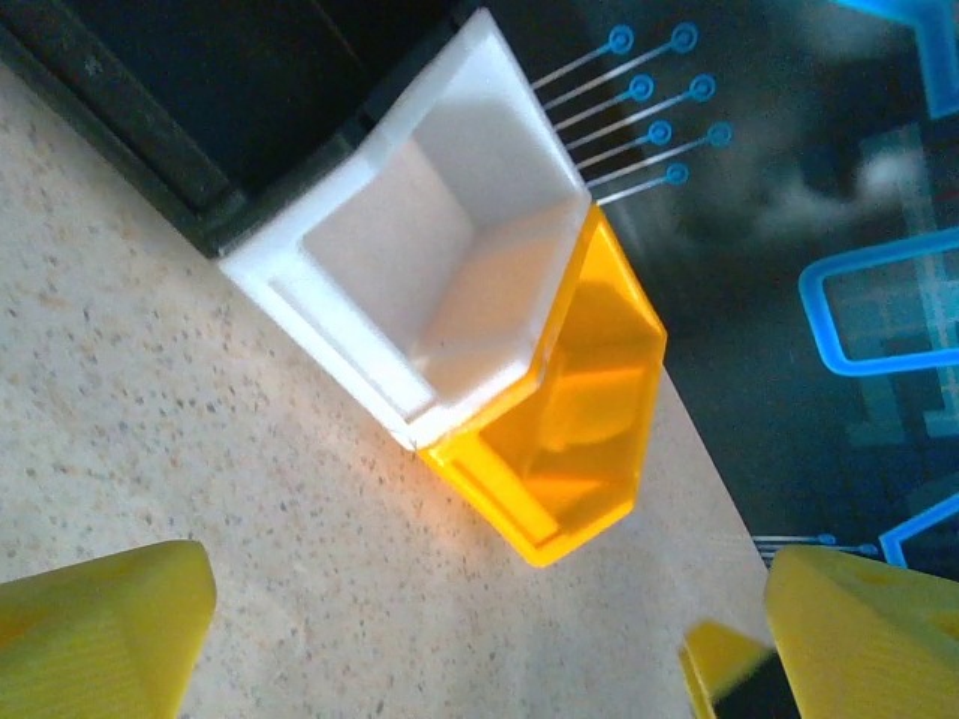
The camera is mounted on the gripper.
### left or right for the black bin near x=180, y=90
Left

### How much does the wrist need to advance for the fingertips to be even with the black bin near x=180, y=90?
198 mm

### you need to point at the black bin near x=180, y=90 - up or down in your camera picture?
Up

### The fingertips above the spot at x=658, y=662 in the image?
Yes

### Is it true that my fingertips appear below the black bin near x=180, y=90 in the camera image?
Yes

